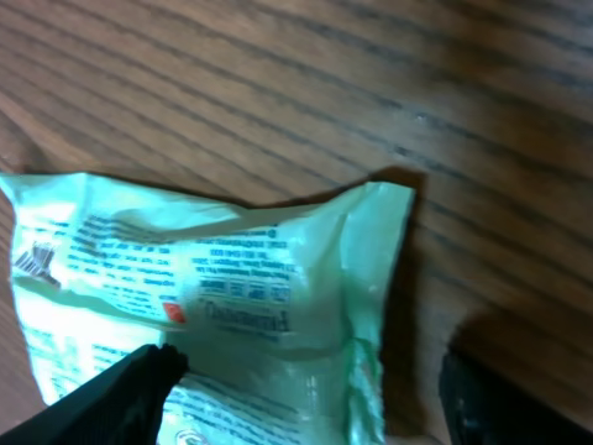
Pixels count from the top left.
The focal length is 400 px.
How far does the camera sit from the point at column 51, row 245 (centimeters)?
11.8cm.

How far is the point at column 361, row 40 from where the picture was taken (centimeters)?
8.4cm.

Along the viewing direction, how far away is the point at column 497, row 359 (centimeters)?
9.2cm.

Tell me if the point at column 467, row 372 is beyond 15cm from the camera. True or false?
False.

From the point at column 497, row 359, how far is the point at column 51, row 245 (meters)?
0.124m.

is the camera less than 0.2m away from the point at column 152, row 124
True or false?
True.

